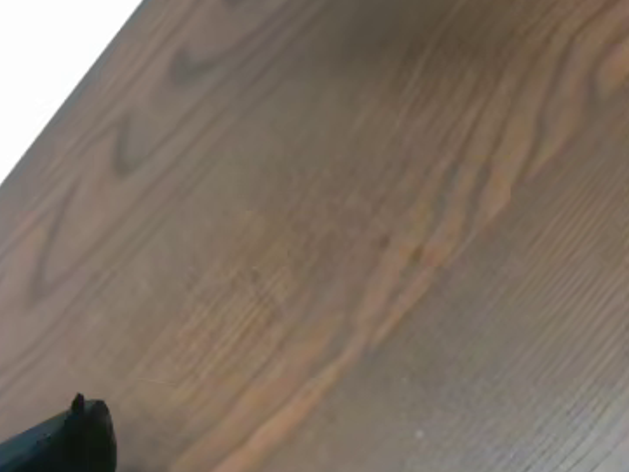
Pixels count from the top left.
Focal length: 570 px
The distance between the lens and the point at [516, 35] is 36.6 centimeters.
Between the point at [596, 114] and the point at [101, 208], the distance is 39.1 centimeters.
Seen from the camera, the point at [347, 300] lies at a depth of 39.6 centimeters.
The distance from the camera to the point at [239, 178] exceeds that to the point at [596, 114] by 10.8 centimeters.
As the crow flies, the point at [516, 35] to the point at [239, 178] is 22.6 centimeters.
